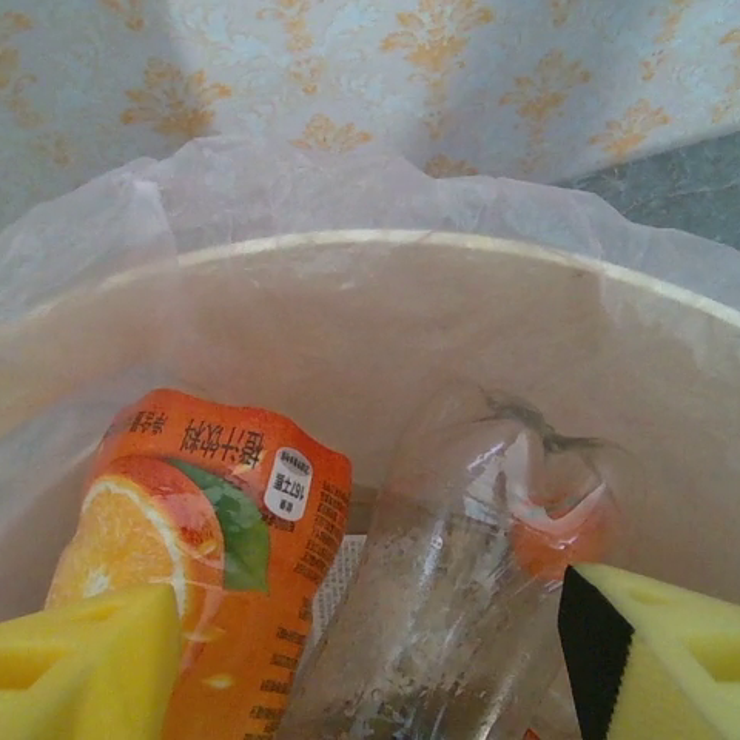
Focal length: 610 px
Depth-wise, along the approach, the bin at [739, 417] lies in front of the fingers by 3 centimeters.
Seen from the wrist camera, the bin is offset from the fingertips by 7 centimeters to the right.
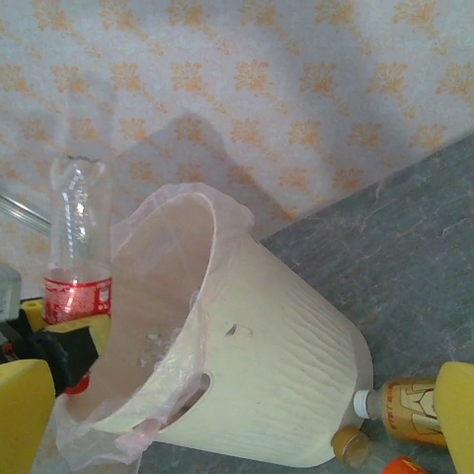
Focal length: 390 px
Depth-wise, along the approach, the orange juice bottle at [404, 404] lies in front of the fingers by 20 centimeters.
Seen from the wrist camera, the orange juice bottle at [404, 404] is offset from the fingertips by 16 centimeters to the right.
